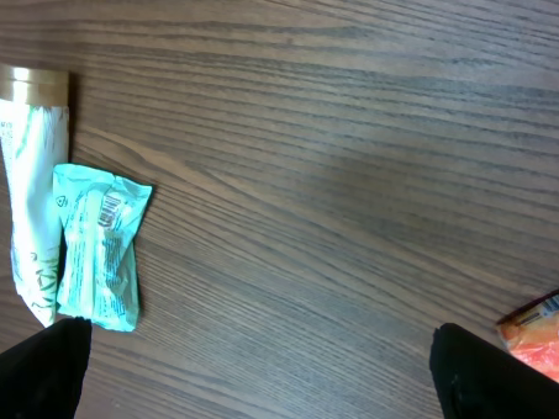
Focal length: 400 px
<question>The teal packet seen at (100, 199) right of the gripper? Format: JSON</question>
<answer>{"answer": false}</answer>
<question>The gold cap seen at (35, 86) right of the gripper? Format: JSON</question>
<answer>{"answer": false}</answer>
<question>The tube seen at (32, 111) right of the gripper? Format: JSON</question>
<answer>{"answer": false}</answer>
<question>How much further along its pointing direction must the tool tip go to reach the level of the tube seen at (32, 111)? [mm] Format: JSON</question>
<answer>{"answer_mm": 210}</answer>
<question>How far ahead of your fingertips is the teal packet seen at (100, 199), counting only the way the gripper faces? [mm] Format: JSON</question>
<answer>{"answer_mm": 199}</answer>
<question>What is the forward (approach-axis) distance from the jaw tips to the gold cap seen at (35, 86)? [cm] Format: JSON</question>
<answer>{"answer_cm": 21.6}</answer>
